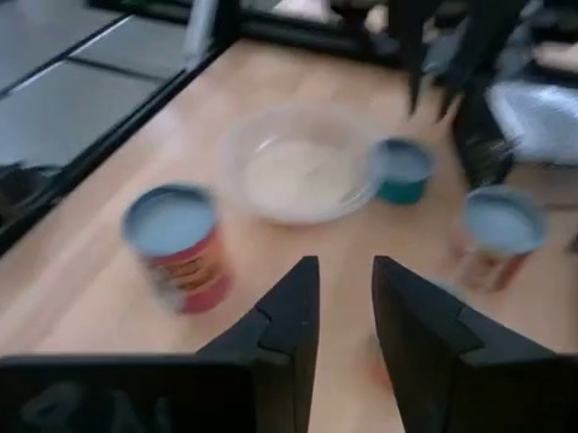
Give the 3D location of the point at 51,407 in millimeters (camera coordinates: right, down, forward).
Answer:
(-21, 17, 35)

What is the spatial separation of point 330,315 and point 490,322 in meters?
0.25

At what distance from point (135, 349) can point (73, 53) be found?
7.978ft

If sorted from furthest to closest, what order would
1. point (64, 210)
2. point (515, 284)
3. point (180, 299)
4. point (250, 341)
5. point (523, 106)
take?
point (64, 210), point (523, 106), point (515, 284), point (180, 299), point (250, 341)

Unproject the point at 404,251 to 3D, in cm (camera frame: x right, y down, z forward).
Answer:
(10.3, 3.1, 34.3)

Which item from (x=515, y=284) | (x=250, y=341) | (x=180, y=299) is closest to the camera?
(x=250, y=341)

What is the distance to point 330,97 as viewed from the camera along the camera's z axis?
49.9 centimetres

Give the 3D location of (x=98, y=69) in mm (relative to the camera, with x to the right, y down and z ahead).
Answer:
(-983, -763, 2065)

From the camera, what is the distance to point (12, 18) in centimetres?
252.9

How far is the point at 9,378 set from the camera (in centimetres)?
3.4

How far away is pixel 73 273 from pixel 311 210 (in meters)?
0.21

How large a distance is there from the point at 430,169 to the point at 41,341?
354 millimetres

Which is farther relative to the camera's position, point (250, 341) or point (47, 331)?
point (47, 331)

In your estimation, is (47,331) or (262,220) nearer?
(47,331)

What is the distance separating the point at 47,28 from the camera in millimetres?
2436

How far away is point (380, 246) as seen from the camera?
1.138ft

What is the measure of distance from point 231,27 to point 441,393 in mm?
619

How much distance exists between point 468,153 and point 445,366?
37.8 centimetres

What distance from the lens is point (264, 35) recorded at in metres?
0.59

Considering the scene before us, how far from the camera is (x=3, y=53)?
224.9 centimetres

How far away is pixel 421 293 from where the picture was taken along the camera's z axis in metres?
0.08

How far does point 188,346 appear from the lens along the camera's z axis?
0.30 metres

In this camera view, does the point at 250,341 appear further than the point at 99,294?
No
